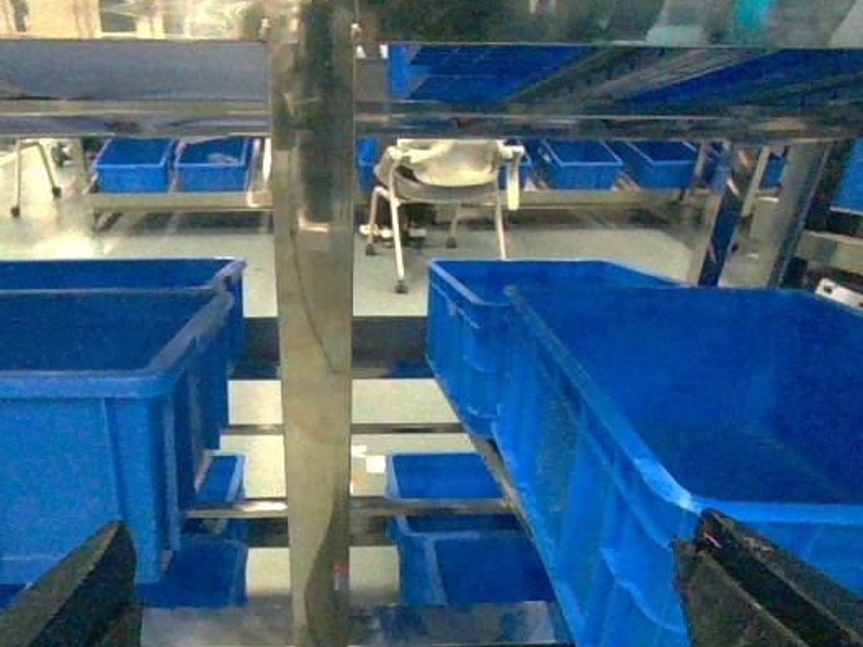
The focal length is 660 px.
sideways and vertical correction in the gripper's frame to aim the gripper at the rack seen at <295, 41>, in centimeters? The alignment correction needed for the rack seen at <295, 41> in the gripper's own frame is 3.2 cm left and 5.8 cm up.
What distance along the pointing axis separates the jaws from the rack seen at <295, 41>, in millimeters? To be level with the rack seen at <295, 41>, the gripper must still advance 230 mm.
